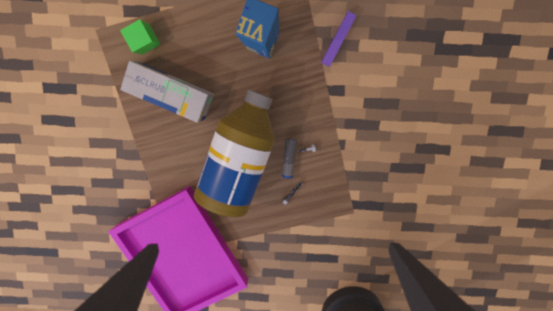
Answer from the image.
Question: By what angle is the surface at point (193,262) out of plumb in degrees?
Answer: 90°.

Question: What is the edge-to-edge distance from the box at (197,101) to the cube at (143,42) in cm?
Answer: 1 centimetre.

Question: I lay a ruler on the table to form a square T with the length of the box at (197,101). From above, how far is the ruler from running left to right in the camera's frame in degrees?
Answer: 71°.

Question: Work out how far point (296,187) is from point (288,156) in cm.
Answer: 5 centimetres.

